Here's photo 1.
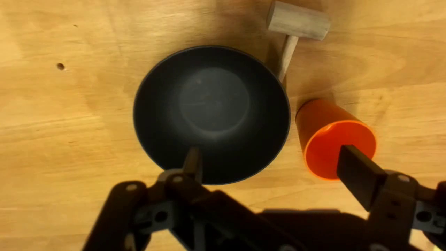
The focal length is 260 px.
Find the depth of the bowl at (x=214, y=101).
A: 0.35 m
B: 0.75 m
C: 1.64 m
A: 0.35 m
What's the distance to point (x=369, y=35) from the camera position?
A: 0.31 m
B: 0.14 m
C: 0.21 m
A: 0.31 m
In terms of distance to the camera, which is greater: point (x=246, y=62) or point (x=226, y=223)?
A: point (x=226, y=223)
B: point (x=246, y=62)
B: point (x=246, y=62)
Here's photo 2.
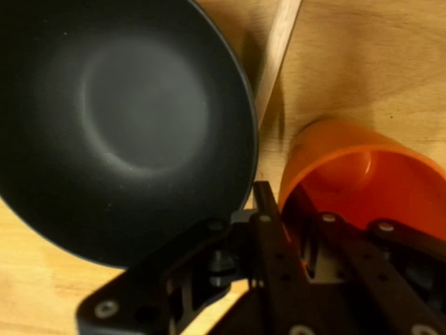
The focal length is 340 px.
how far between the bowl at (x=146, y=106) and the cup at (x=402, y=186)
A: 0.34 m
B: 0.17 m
B: 0.17 m
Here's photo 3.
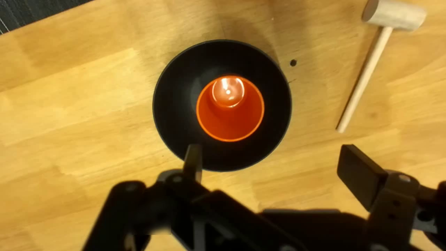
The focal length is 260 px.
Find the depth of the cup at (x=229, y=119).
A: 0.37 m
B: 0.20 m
A: 0.37 m
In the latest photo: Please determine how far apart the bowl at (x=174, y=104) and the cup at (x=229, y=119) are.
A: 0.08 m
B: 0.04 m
A: 0.08 m
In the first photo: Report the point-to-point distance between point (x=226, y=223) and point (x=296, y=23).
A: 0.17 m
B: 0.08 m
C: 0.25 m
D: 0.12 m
C: 0.25 m
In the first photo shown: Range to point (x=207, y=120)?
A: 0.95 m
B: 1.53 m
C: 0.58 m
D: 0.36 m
D: 0.36 m
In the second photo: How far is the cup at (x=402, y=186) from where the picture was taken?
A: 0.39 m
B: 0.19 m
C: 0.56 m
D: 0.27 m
B: 0.19 m
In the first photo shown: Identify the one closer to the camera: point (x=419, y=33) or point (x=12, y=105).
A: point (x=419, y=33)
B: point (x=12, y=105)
A: point (x=419, y=33)
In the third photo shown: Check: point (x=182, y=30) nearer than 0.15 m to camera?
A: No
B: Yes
A: No
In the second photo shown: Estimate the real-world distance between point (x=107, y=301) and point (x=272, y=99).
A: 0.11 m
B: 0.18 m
B: 0.18 m
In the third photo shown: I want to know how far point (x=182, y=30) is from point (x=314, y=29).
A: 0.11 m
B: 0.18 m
B: 0.18 m
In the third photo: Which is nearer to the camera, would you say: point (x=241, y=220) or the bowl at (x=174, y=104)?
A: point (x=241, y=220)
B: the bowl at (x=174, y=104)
A: point (x=241, y=220)
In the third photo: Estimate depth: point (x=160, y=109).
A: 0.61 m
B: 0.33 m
B: 0.33 m
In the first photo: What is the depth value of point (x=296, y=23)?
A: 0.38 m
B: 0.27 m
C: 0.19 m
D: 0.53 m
B: 0.27 m
